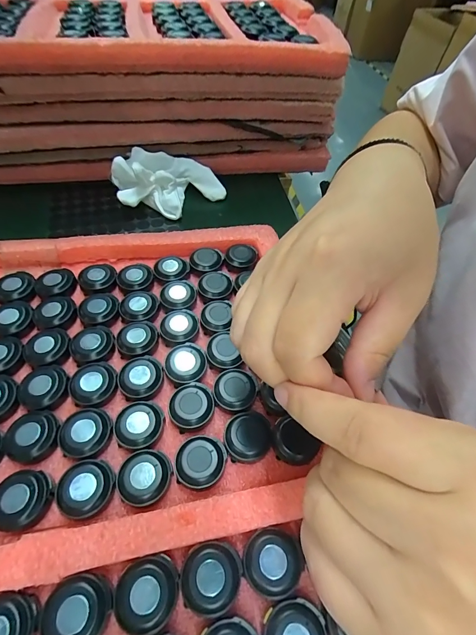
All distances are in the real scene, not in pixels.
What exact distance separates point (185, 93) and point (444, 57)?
6.629 feet

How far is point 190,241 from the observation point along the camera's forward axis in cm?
30.4

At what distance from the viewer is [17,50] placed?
0.866 feet

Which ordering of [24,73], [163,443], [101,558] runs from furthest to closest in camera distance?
[24,73] → [163,443] → [101,558]

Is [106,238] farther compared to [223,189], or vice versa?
[223,189]

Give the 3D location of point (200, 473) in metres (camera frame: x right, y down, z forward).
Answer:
(-0.022, 0.090, 0.193)

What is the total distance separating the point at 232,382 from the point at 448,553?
154 millimetres

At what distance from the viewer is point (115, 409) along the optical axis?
224 mm

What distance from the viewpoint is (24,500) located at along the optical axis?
0.589ft

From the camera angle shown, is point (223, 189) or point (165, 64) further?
point (223, 189)

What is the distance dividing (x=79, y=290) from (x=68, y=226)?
0.763ft

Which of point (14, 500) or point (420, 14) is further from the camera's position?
point (420, 14)

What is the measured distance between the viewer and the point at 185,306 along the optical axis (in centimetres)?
26.6

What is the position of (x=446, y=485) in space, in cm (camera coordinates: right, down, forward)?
(5.7, 4.6, 9.2)

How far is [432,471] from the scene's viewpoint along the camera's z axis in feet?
0.313

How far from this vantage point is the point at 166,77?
0.308 meters

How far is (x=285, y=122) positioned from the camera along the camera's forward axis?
37.2 cm

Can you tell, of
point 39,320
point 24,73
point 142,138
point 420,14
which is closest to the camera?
point 39,320

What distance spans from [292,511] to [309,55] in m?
0.377

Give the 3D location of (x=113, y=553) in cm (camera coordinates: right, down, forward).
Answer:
(-6.2, 11.8, 16.7)

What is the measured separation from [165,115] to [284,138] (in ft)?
0.456

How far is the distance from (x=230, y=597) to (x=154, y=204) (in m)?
0.348

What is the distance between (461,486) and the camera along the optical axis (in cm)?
9.0
